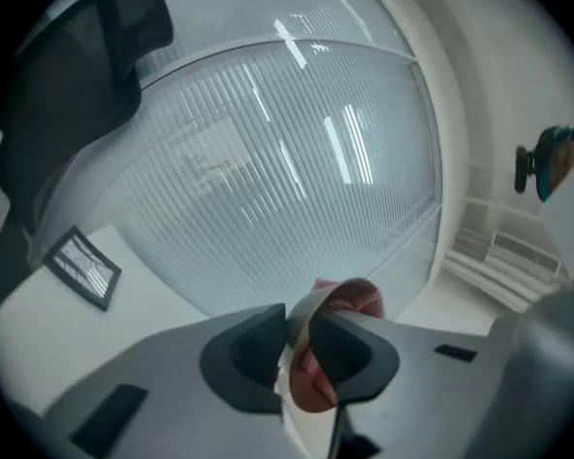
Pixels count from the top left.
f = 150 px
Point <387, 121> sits 45.7 cm from the camera.
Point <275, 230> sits 45.7 cm from the camera.
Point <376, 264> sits 69.1 cm from the camera.
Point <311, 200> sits 46.3 cm from the camera.
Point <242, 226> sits 42.0 cm from the camera.
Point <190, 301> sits 42.2 cm from the camera.
